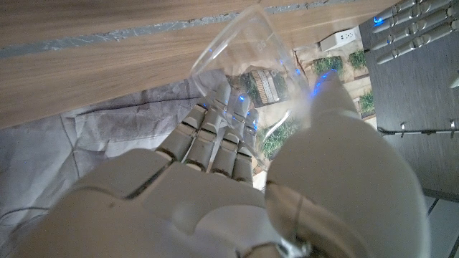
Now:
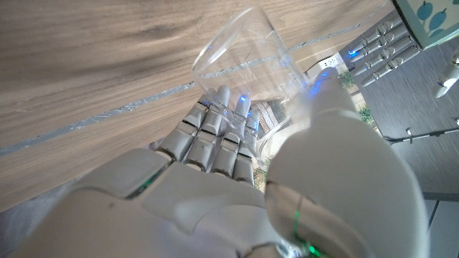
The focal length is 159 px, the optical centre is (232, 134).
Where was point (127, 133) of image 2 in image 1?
[115, 71]
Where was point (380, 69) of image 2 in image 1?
[402, 46]
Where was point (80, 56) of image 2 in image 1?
out of view
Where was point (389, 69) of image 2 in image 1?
[412, 47]
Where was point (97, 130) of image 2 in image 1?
[79, 58]
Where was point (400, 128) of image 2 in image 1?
[396, 121]
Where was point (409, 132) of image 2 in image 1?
[403, 127]
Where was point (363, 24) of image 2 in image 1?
out of view
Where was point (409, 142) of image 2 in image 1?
[400, 136]
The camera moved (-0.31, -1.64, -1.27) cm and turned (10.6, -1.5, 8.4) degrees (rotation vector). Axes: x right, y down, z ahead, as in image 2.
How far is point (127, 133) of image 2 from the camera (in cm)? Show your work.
Same point in image 1: (115, 71)
Lens distortion: small, but non-square pixels can throw off triangulation
Depth by eye: about 31.2 cm
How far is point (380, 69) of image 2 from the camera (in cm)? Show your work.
Same point in image 1: (402, 46)
Lens distortion: small, but non-square pixels can throw off triangulation
Depth by eye: about 33.4 cm
